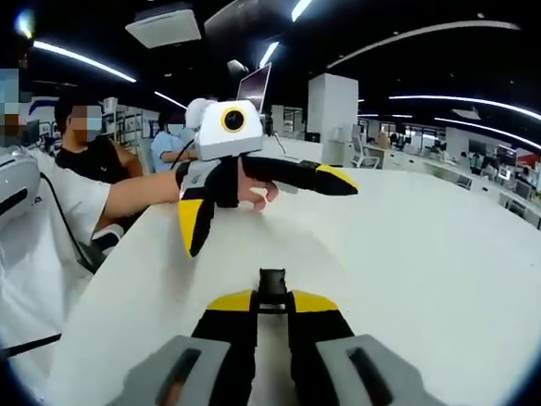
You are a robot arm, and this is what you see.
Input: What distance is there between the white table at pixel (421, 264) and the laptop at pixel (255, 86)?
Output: Straight-line distance, the white table at pixel (421, 264) to the laptop at pixel (255, 86): 0.899 m.
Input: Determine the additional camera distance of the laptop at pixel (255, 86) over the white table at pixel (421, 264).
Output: Measured from the camera, the laptop at pixel (255, 86) sits behind the white table at pixel (421, 264) by 0.615 m.
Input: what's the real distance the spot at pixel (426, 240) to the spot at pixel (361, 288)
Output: Taking depth into account, the spot at pixel (426, 240) and the spot at pixel (361, 288) are 0.156 m apart.
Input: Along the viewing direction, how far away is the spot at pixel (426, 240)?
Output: Looking through the camera, the spot at pixel (426, 240) is about 0.212 m away.
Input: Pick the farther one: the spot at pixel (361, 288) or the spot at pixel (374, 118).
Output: Between the spot at pixel (361, 288) and the spot at pixel (374, 118), the object deeper in the scene is the spot at pixel (374, 118).
